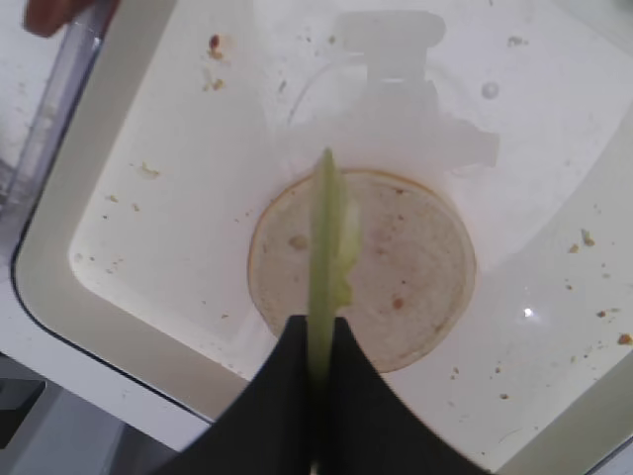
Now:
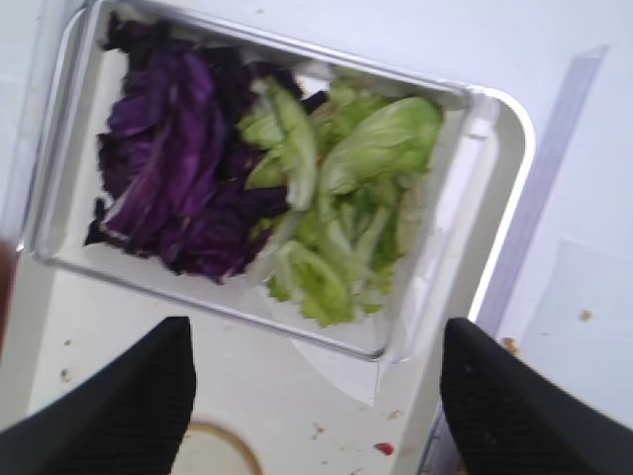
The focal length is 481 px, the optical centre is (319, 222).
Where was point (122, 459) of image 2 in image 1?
on the gripper
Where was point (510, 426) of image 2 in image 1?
on the gripper
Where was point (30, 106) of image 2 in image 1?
out of view
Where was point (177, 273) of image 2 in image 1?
out of view
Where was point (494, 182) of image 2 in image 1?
out of view
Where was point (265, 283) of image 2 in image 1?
out of view
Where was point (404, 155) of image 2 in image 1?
out of view
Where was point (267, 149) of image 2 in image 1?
out of view
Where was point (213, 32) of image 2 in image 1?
out of view
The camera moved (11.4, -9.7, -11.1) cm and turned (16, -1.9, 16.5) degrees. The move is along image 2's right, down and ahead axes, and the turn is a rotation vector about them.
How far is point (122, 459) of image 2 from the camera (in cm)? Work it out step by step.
In image 1: it moves with the camera, so can't triangulate
Depth ≈ 8.0 cm
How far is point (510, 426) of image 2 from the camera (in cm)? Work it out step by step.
In image 1: it moves with the camera, so can't triangulate
Depth ≈ 8.2 cm
